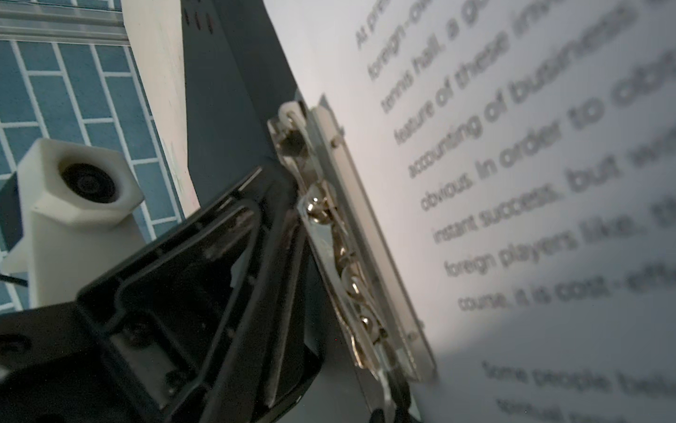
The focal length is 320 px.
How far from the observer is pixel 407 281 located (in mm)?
77

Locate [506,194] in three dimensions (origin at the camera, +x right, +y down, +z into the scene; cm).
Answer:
(2.8, -0.3, 4.8)

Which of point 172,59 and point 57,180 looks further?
point 172,59

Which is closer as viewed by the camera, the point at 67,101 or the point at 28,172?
the point at 28,172

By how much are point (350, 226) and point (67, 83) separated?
62.7cm

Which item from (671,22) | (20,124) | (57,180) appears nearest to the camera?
(671,22)

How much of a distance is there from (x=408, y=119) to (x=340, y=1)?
29mm

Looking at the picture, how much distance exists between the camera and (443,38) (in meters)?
0.05

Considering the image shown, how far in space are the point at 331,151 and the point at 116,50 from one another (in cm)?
63.5

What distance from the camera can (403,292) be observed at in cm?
8.1

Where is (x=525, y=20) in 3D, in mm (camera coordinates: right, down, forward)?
(26, -24, 41)

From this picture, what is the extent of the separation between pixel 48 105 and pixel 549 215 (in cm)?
66.8

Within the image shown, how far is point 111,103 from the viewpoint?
568mm

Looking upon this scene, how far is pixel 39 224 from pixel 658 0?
18.5 centimetres

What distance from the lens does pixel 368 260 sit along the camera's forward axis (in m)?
0.09

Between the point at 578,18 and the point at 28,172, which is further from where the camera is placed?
the point at 28,172

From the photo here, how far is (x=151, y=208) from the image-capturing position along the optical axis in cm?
57.0

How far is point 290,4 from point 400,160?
5.3cm

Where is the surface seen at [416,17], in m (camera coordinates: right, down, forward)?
(0.014, -0.030, 0.055)

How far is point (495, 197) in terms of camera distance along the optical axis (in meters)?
0.05

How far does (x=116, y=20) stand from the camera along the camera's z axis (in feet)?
1.84

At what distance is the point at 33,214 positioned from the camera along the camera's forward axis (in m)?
0.14

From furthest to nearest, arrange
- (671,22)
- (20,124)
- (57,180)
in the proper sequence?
(20,124)
(57,180)
(671,22)
